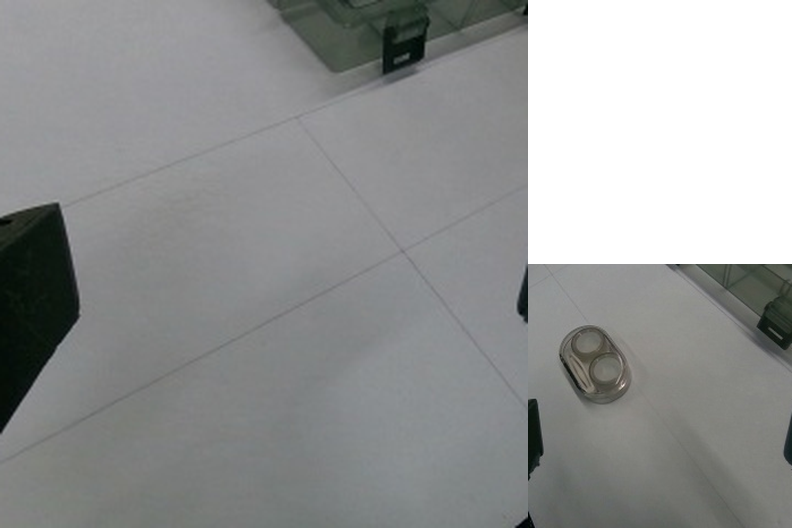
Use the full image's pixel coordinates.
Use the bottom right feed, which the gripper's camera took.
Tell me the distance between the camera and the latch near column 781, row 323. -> Roughly 0.167 meters.
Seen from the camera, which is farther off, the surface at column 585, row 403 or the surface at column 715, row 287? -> The surface at column 715, row 287, I'd say.
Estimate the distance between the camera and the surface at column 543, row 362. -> It's 0.201 meters away.
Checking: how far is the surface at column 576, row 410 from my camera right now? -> Estimated at 0.182 meters.
